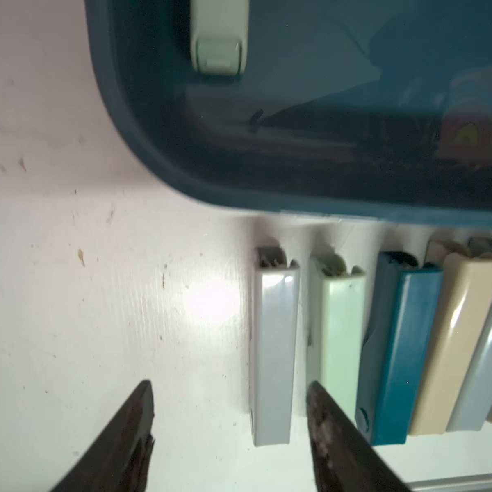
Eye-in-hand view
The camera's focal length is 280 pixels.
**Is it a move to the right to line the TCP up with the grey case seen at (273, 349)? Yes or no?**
Yes.

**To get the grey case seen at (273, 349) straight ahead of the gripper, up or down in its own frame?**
down

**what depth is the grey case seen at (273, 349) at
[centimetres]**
17.4

